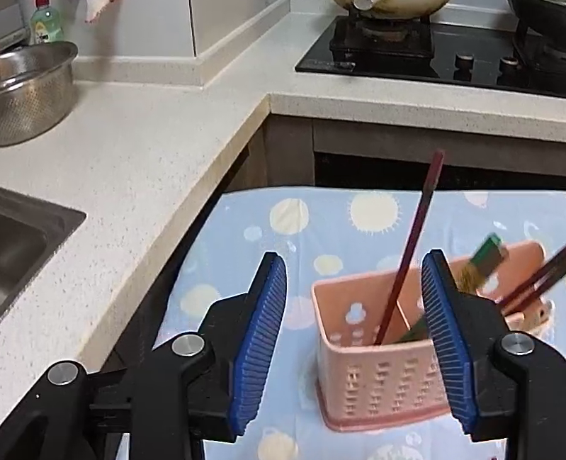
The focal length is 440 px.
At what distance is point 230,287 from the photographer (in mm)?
488

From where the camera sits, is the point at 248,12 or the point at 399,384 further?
the point at 248,12

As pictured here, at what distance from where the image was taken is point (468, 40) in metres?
0.921

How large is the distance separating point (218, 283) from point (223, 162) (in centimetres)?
19.7

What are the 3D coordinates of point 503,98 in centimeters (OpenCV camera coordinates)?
(39.4, -22.9, 68.4)

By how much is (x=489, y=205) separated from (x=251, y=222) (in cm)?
31.7

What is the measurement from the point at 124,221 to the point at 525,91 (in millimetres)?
718

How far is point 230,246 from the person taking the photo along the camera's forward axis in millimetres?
540

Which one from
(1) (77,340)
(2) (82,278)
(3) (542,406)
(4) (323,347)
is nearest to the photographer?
(3) (542,406)

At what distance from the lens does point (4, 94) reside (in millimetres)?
584

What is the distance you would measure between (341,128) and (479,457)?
587 mm

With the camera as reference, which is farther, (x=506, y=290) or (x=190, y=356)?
(x=506, y=290)

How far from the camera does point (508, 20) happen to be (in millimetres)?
992

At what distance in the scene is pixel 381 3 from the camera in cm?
75.5

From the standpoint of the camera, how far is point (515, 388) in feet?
0.227

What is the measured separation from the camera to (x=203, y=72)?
2.520ft

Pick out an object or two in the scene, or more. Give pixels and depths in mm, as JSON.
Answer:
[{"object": "pink perforated basket", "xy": [376, 368], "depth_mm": 279}, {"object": "tall red chopstick", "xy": [418, 219], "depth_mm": 287}, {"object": "hob", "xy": [472, 64], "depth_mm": 740}, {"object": "steel colander", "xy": [15, 92], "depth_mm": 595}]

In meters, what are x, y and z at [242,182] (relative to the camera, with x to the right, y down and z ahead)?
(-0.066, -0.076, 0.709)
